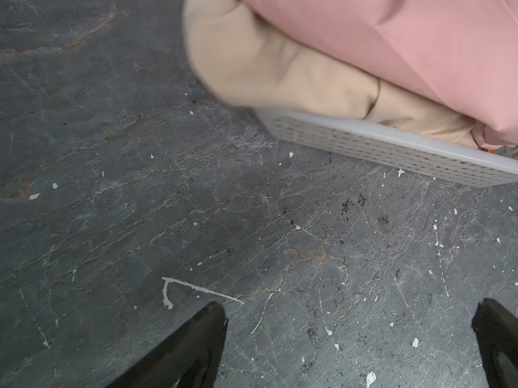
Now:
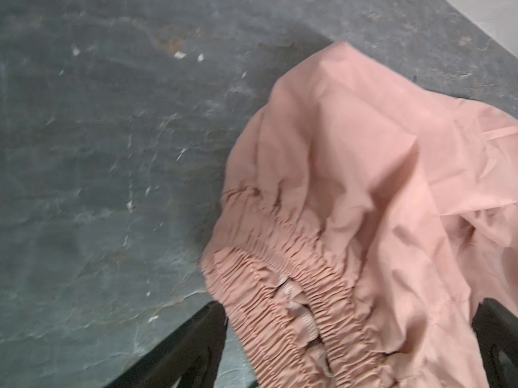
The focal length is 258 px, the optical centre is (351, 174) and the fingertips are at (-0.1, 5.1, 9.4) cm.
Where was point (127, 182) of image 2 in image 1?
[35, 326]
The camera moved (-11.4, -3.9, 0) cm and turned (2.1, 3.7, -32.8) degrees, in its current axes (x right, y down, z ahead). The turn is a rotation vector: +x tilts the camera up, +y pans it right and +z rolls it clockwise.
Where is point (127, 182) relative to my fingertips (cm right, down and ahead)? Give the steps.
Match in image 1: (35, 326)
Lens distortion: small
Without the rotation = (35, 326) rotated by (-2.1, -3.7, 32.8) degrees = (-53, 130)
Shift in x = -53 - 127 = -180 px
Pixels from centre = -53 - 351 = -404 px
Depth = (focal length * move right - pixels from centre * move ahead) / shift = (258 * (-11.4) - (-404) * 0) / (-180) = (-2941.2 - 0) / (-180) = -2941.2 / (-180) = 16.3 cm
Right of the camera = (x - centre x) * depth / focal length = (127 - 351) * 16.3 / 258 = -14.2 cm
Down from the camera = (y - centre y) * depth / focal length = (182 - 174) * 16.3 / 258 = 0.5 cm
From the fingertips = (right, down, depth) - fingertips = (-14.2, 0.5, 16.3) - (-0.1, 5.1, 9.4) = (-14.1, -4.6, 6.9) cm
If I closed now, would that point be between the fingertips? no
